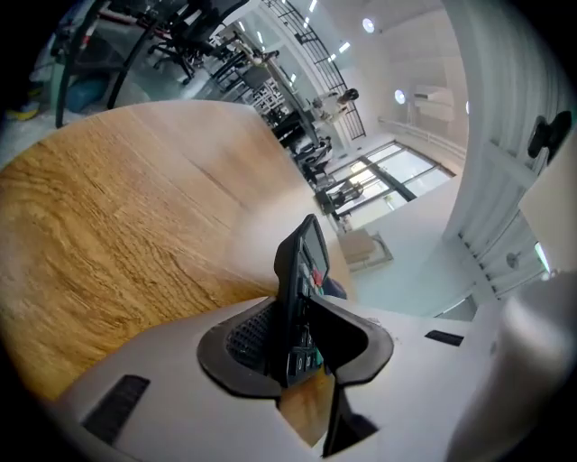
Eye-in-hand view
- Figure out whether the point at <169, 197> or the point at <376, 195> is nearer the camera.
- the point at <169, 197>
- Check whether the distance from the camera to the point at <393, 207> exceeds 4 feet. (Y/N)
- Y
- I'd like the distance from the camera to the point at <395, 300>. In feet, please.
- approx. 6.3 feet
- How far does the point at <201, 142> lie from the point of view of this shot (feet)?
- approx. 0.4 feet
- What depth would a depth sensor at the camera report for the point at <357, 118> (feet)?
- approx. 14.9 feet
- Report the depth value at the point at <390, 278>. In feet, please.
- approx. 7.1 feet
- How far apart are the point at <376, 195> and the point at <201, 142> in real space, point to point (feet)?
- approx. 14.9 feet
